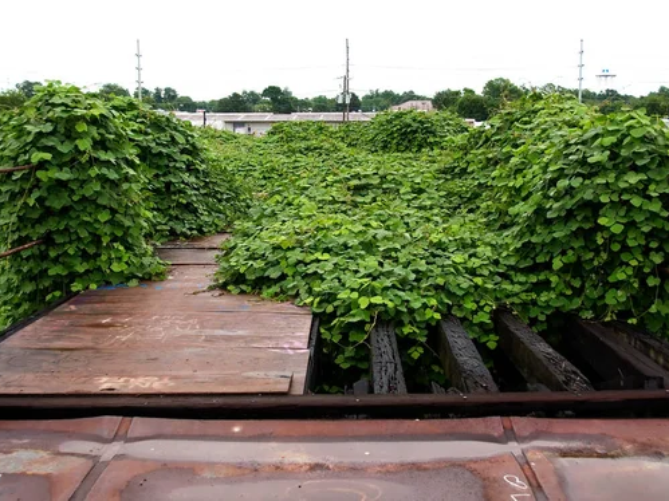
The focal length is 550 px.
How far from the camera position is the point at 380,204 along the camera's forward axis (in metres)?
6.61

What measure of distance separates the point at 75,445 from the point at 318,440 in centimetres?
98

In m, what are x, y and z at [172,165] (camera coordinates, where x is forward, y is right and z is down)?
(7.02, -2.06, -1.08)

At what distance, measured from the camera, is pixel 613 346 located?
128 inches

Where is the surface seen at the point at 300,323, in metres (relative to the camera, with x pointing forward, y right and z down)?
(3.63, -0.22, 0.48)

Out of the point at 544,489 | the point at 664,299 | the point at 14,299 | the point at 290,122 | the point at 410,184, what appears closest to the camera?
the point at 544,489

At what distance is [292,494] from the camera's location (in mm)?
1958

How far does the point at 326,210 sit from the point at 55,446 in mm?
4459

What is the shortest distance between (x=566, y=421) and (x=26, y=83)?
64.7m

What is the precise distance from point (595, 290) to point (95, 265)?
374 cm

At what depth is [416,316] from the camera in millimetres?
3669

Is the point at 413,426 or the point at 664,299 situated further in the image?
the point at 664,299

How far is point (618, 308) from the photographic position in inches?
140

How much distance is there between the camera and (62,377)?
2786 millimetres

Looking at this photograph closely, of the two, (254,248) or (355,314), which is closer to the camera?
(355,314)

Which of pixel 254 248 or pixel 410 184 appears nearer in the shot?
pixel 254 248

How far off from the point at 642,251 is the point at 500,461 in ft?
6.87

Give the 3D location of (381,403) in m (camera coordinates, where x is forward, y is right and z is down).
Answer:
(2.45, 0.21, 0.69)

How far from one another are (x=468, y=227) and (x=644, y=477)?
3473mm

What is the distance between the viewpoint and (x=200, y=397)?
2.57 m

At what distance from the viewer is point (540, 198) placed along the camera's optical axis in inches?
161

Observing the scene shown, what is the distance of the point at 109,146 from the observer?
447 centimetres

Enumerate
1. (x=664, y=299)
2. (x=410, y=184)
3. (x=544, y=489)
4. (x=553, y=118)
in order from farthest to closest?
1. (x=410, y=184)
2. (x=553, y=118)
3. (x=664, y=299)
4. (x=544, y=489)
